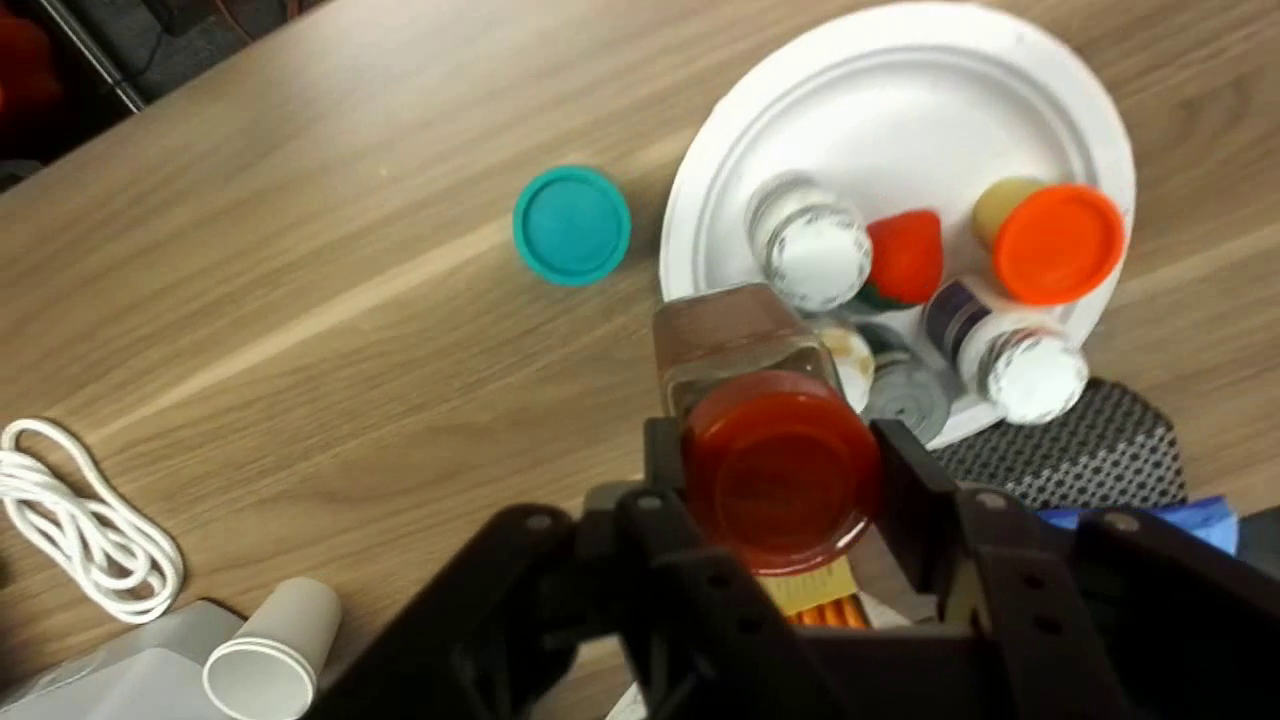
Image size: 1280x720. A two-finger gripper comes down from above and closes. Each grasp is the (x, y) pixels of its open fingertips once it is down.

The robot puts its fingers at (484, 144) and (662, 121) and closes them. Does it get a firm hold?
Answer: No

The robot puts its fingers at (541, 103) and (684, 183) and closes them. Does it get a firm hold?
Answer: No

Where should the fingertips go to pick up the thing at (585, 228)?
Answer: [[509, 174], [647, 249]]

